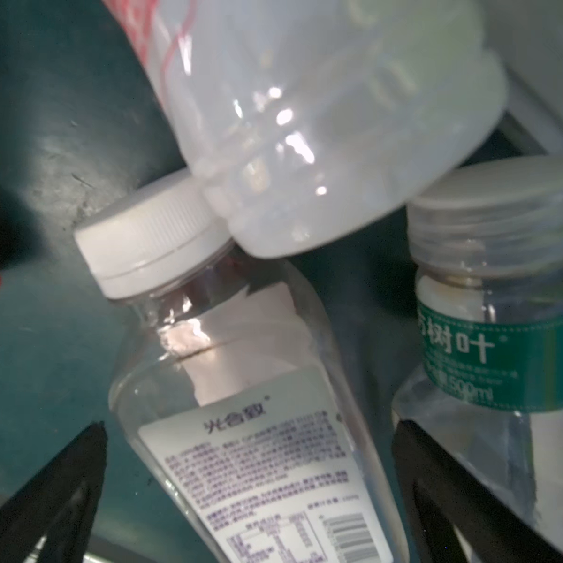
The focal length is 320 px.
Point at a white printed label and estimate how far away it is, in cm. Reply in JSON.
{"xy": [256, 458], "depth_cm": 8.9}
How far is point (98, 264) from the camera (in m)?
0.072
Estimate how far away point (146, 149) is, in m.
0.101
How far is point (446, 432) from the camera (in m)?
0.098
